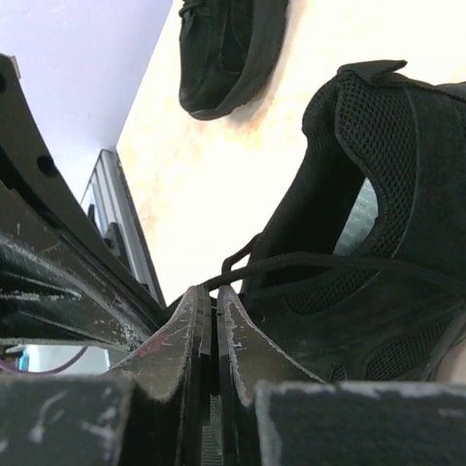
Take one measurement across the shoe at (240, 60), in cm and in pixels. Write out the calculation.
Real size ≈ 8.6 cm
Edge pixels: (181, 60), (277, 60)
Apparent size = 277 - 181 = 96 px
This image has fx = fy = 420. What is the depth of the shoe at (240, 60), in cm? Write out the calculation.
Depth = focal length * real size / apparent size = 420 * 8.6 / 96 = 37.6 cm
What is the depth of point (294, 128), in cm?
33.9
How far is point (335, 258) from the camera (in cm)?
15.5
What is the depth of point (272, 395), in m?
0.033
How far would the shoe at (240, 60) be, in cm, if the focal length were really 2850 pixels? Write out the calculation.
Depth = focal length * real size / apparent size = 2850 * 8.6 / 96 = 255.3 cm
